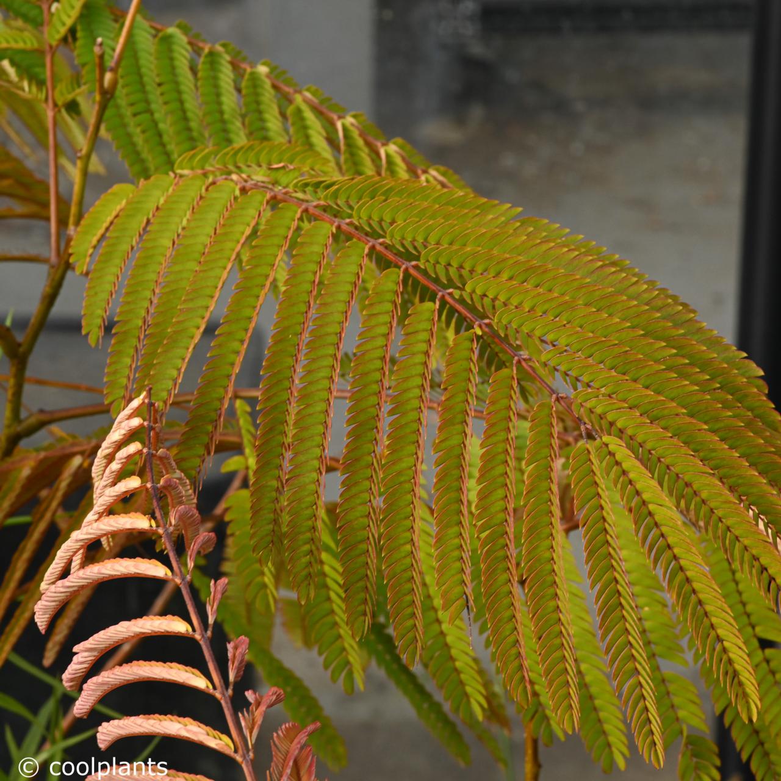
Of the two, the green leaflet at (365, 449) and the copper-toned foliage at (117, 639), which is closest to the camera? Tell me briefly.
Should be the copper-toned foliage.
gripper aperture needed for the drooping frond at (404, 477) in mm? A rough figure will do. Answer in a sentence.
My estimate is 10 mm.
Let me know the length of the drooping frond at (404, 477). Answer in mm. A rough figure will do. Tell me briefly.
Maybe 105 mm.
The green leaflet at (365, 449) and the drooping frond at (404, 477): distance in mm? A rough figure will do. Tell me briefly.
Somewhere around 16 mm.
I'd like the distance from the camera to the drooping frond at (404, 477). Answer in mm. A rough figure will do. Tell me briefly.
Looks like 383 mm.
